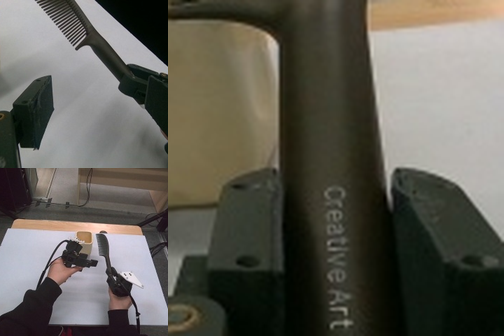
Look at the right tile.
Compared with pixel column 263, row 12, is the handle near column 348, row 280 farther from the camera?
no
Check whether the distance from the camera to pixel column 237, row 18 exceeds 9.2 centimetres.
yes
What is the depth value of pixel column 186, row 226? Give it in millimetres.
271 millimetres
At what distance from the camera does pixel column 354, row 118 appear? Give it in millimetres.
98 millimetres
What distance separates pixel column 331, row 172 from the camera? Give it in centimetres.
9.1 centimetres
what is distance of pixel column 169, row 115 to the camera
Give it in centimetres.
24.2 centimetres
